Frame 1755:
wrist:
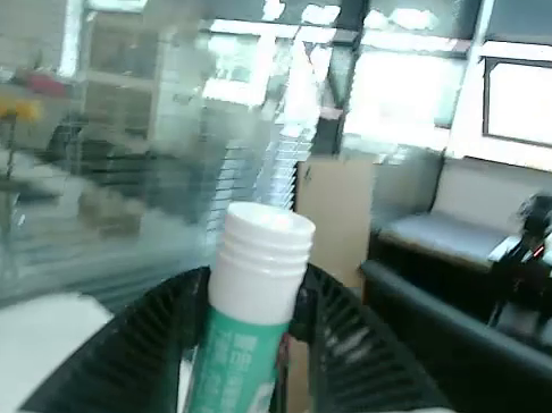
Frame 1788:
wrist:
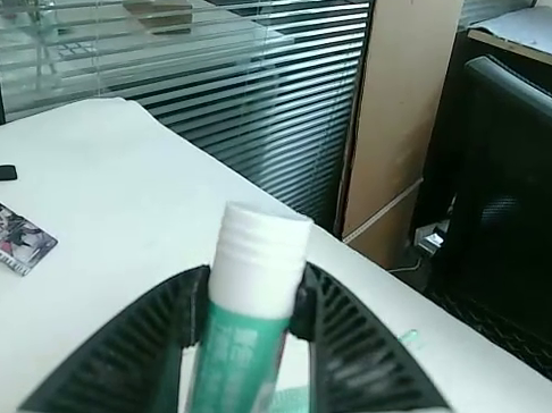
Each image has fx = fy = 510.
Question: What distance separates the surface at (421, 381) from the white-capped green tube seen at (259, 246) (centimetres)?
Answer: 4.8cm.

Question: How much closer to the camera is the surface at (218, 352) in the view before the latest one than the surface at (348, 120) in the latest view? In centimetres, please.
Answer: 104.2cm.

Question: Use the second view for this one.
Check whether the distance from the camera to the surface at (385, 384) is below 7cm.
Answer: Nope.

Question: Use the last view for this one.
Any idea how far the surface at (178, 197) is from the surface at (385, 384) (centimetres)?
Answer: 47.3cm.

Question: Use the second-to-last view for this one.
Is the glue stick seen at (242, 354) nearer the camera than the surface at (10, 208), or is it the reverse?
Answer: The glue stick seen at (242, 354).

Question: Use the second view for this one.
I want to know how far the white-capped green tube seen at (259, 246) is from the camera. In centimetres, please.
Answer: 12.4cm.

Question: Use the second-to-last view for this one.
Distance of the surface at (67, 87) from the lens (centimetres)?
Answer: 73.3cm.

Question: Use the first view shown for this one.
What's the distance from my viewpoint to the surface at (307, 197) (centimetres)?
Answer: 120.2cm.

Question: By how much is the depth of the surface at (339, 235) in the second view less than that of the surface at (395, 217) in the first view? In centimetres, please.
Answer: 51.2cm.

